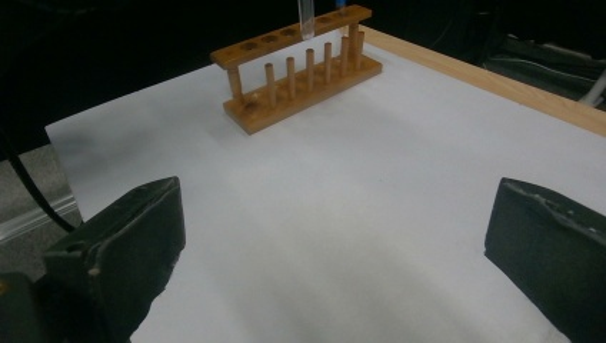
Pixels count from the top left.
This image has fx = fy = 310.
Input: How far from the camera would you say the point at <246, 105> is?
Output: About 0.410 metres from the camera.
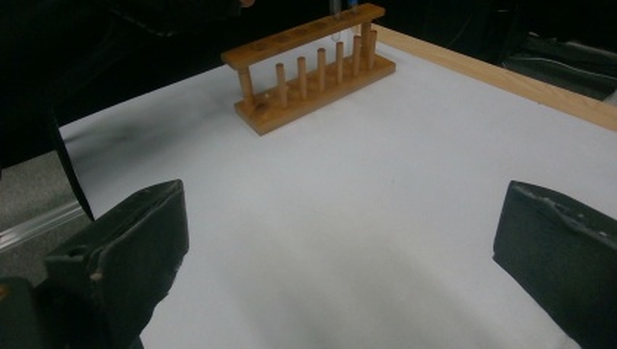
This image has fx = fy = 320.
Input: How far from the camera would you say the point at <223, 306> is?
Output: About 0.244 metres from the camera.
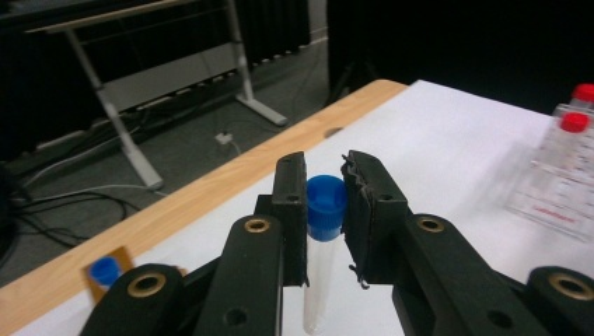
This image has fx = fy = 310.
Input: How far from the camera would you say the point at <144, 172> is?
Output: About 1.449 metres from the camera.
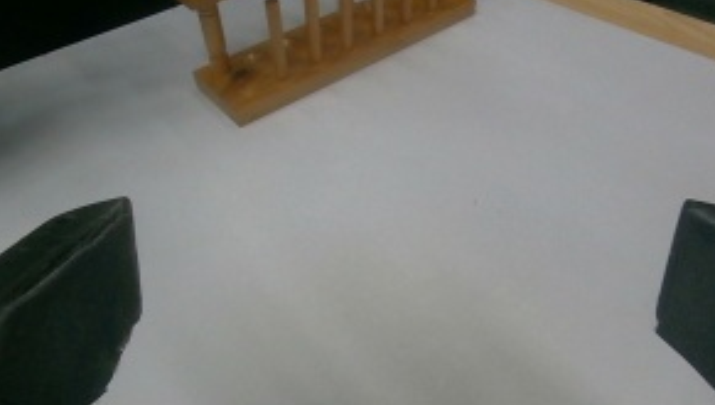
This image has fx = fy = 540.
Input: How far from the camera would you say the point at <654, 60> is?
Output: About 0.407 metres from the camera.
